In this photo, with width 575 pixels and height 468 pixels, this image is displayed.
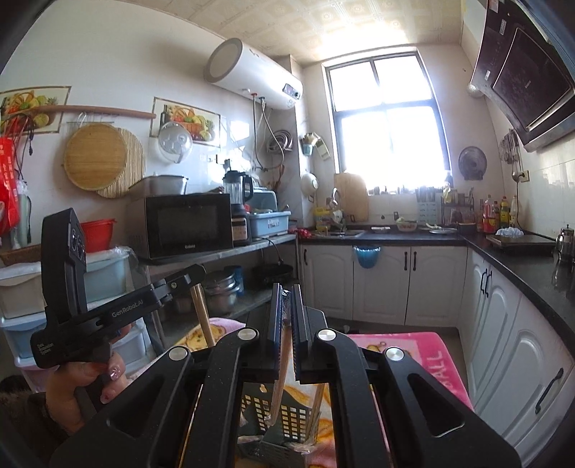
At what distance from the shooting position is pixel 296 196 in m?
1.970

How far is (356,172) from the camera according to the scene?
196.9 cm

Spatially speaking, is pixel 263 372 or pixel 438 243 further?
pixel 438 243

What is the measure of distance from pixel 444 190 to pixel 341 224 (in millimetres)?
973

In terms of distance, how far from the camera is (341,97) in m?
2.028

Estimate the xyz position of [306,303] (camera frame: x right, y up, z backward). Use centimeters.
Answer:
(17.3, -55.5, -177.4)

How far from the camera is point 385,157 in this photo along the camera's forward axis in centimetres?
187.1

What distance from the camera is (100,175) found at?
30.55 inches

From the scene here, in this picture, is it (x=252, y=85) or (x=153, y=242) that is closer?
(x=153, y=242)

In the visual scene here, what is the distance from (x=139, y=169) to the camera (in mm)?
986

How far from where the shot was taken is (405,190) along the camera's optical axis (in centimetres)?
173.3

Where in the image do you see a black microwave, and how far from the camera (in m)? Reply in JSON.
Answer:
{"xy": [187, 225], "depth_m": 0.869}

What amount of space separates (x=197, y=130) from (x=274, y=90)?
72.2 centimetres

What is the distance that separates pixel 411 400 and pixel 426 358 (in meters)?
0.565

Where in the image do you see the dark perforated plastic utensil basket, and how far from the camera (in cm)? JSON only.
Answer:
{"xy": [288, 418], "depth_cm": 24.9}

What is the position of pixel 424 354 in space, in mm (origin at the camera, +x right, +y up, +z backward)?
(369, -313, -438)

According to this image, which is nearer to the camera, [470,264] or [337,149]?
[470,264]

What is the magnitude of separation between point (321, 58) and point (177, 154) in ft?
6.511

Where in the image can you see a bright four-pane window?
(390, 140)

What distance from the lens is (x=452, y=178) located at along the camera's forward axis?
144.4 cm
